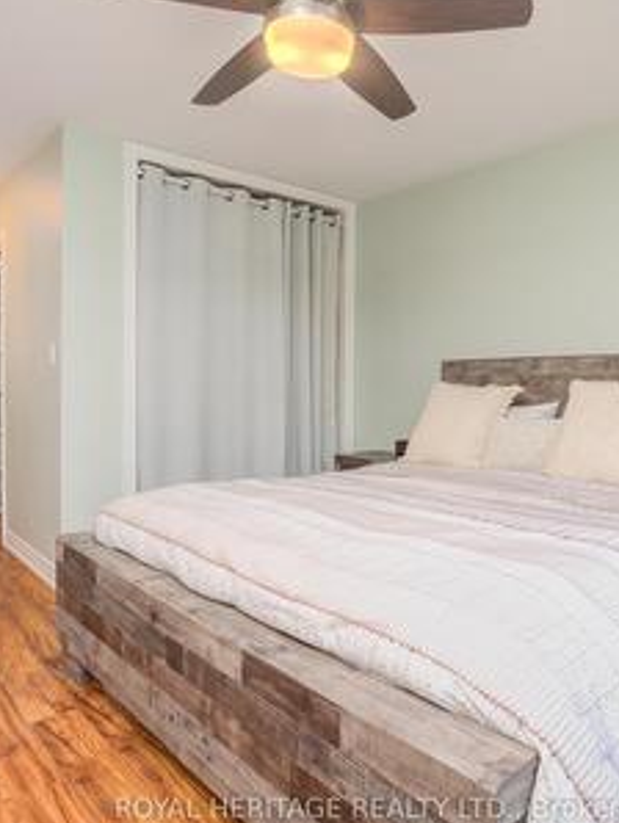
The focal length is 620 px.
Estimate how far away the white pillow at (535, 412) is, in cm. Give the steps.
Edges: (506, 411), (558, 411)
Actual span: about 26.9 cm
Span in pixels = 558 - 506 = 52 px
Depth = focal length * actual span / span in pixels = 620 * 26.9 / 52 = 320.7 cm
